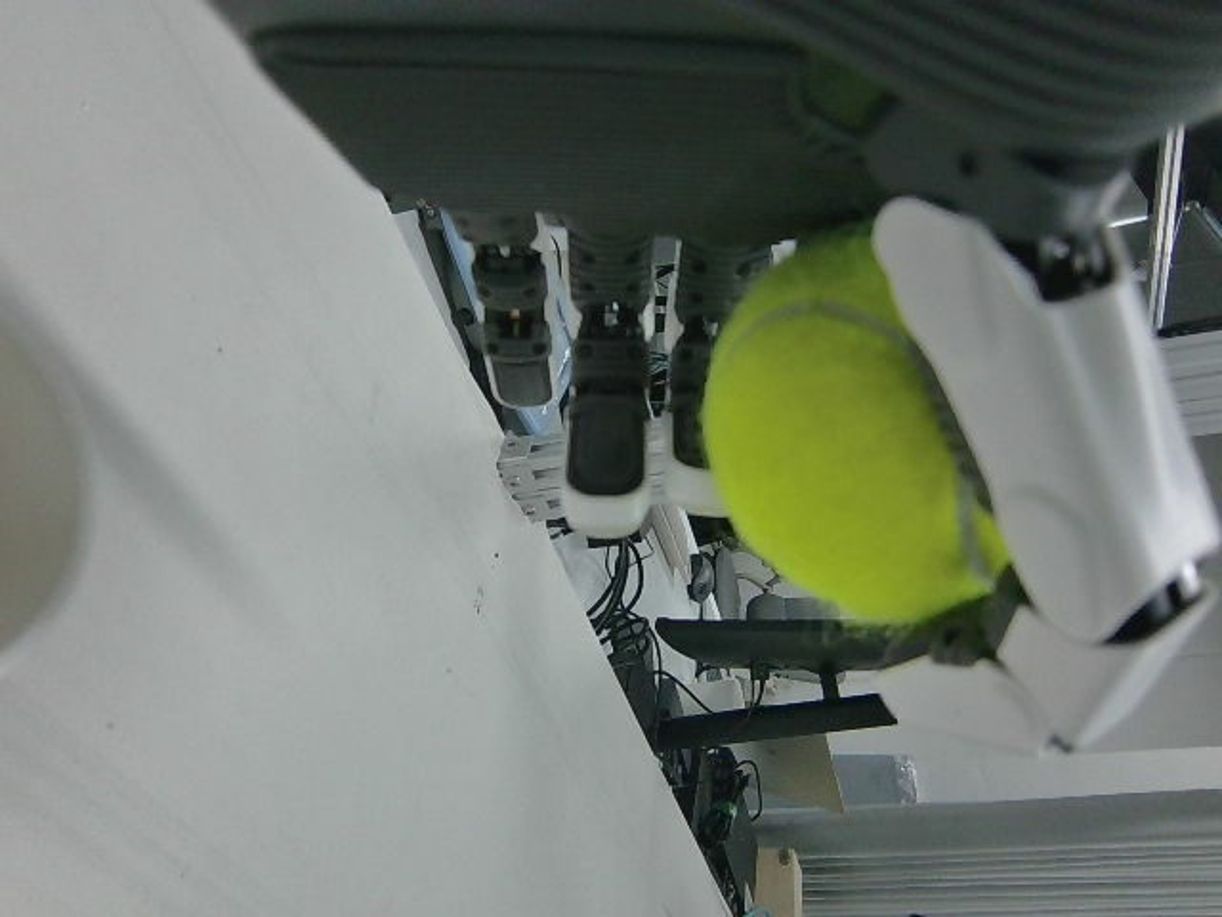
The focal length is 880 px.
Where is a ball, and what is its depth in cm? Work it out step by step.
Location: (833, 467)
Endpoints: (760, 279), (905, 621)
Apparent size = sqrt((905 - 760)**2 + (621 - 279)**2) = 371 px
Physical size ~ 4.9 cm
Depth = focal length * physical size / apparent size = 880 * 4.9 / 371 = 11.6 cm
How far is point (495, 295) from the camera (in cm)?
18.8
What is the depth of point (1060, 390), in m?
0.082
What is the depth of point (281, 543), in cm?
41.6
